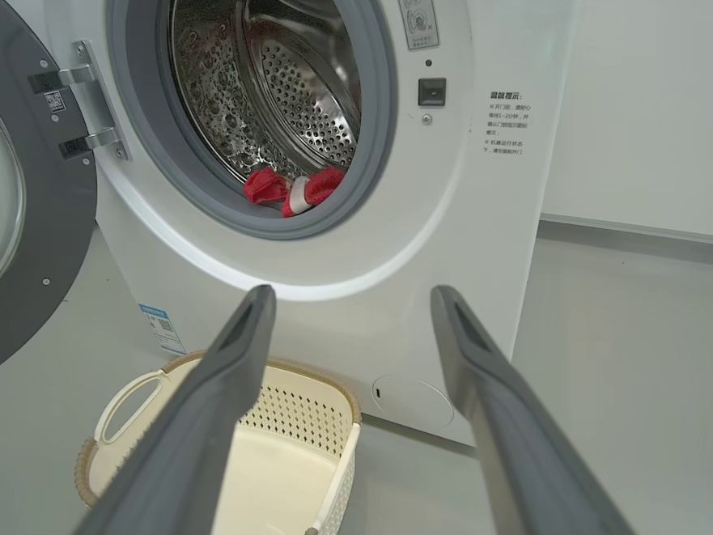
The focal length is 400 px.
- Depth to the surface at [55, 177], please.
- It's 38.5cm away.
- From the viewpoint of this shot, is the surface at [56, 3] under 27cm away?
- nope
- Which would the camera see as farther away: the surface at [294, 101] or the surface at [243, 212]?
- The surface at [294, 101], it's more distant.
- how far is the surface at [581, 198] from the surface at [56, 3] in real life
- My estimate is 89.8cm.
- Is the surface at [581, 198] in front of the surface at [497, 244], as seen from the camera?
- nope
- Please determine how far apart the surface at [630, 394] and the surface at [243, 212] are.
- ~59.5cm
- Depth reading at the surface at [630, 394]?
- Looks like 58.7cm.
